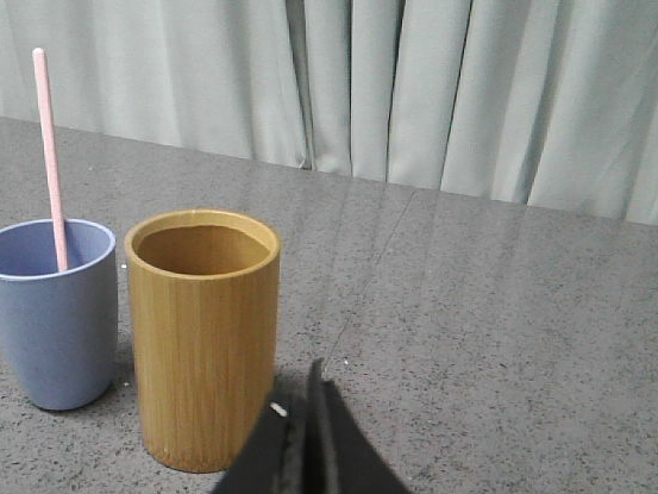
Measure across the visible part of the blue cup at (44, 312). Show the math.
True size: about 11.9 cm
Edges: (41, 221), (48, 408)
Size in the image = sqrt((48 - 41)^2 + (408 - 221)^2) = 187 px
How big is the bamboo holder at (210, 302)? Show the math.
True size: about 15.0 cm
Edges: (202, 210), (202, 471)
Size in the image = 471 - 210 = 261 px
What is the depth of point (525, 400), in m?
0.410
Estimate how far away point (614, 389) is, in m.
0.425
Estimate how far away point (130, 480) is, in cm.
33.0
